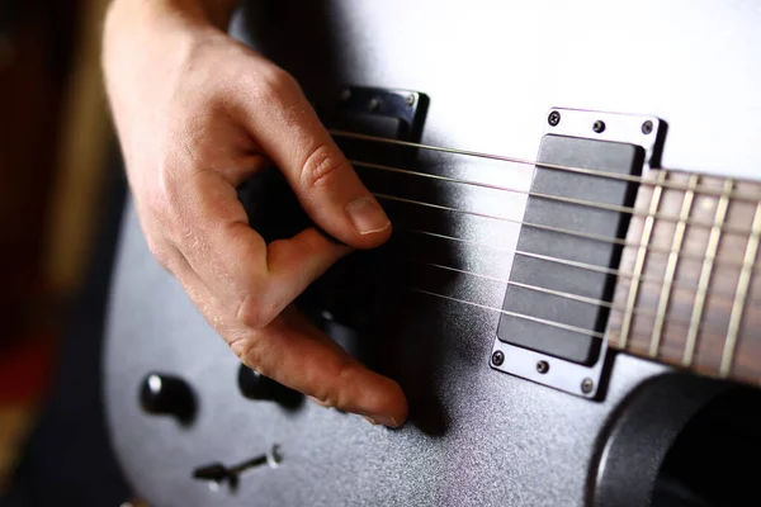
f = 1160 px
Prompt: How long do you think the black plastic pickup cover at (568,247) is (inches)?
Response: Estimated 2.7 in.

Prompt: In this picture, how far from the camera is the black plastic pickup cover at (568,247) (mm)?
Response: Somewhere near 369 mm.

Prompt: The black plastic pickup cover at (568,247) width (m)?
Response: Probably around 0.032 m.

